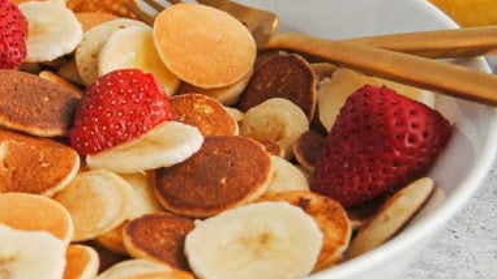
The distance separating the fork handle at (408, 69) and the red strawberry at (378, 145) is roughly 26 mm.
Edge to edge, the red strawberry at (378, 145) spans 27 mm.
